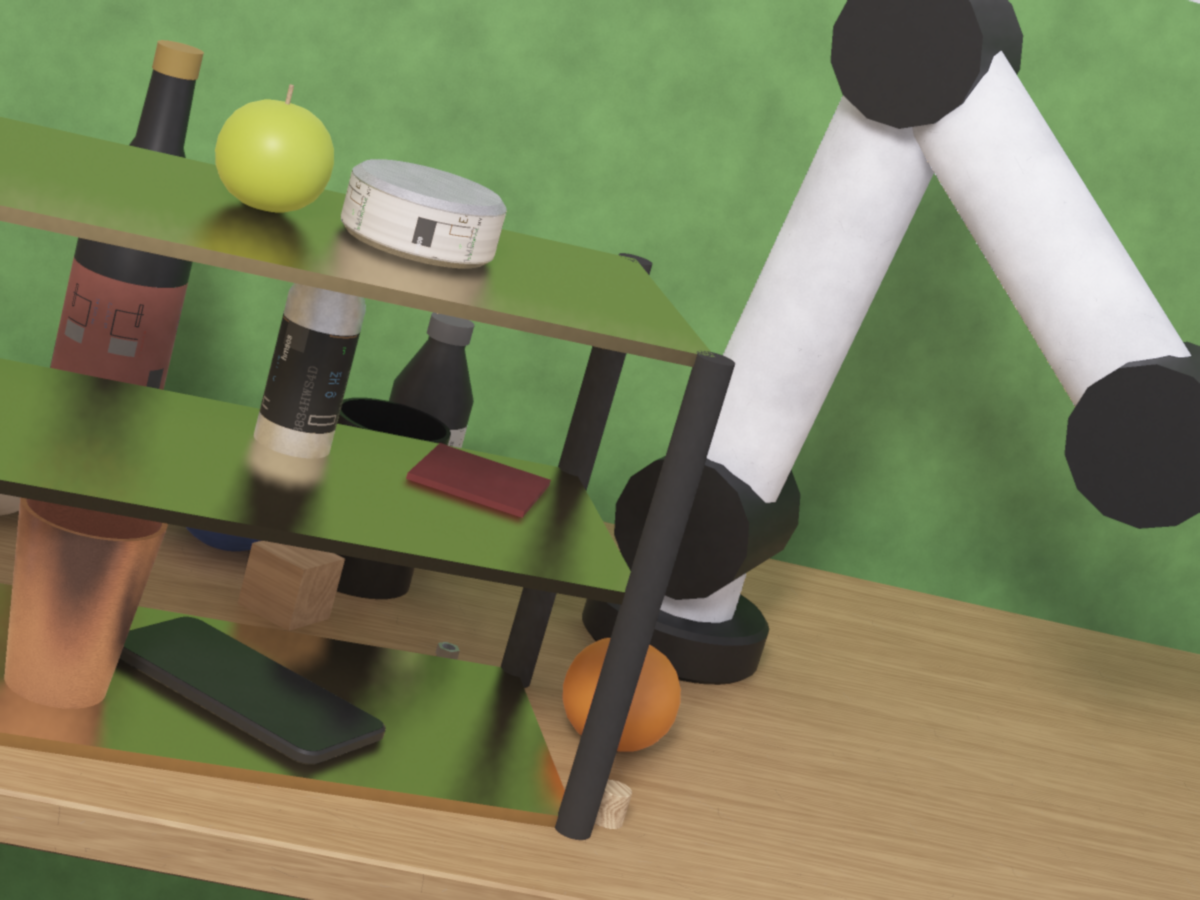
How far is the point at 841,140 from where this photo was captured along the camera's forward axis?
4.698 feet

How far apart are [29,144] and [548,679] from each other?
1.556ft

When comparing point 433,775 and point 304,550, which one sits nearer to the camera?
point 433,775

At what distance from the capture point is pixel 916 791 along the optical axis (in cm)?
145.2

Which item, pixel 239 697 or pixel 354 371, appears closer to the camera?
pixel 239 697

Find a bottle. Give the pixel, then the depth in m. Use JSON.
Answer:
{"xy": [309, 371], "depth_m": 1.269}

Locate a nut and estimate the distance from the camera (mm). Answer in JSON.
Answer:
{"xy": [447, 650], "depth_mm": 1441}

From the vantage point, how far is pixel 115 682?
4.166ft

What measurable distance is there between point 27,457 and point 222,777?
197 millimetres

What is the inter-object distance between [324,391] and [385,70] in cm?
55.3

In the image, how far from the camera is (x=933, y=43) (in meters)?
1.379

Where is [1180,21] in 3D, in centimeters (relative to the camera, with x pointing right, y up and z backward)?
(45.9, 33.9, -182.4)

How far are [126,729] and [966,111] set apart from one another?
608mm

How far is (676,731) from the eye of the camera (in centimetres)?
143.7

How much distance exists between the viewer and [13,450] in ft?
3.856

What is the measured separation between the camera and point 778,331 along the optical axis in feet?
4.806

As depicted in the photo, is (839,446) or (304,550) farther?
(839,446)

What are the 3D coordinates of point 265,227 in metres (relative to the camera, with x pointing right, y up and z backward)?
(-0.172, 0.115, -1.187)

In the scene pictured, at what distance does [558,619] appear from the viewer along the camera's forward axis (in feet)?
5.121
